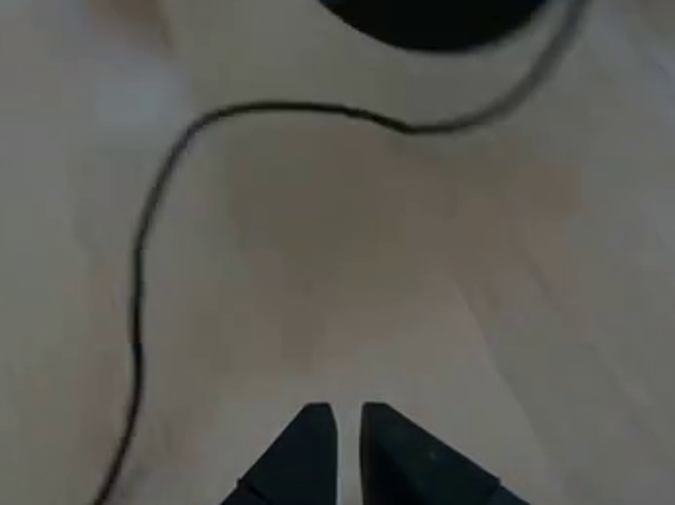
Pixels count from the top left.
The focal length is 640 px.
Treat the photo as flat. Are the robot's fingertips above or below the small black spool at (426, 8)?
Below

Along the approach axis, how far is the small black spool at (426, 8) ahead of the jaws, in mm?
About 108 millimetres

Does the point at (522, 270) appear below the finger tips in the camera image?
No

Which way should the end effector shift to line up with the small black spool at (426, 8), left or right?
Right

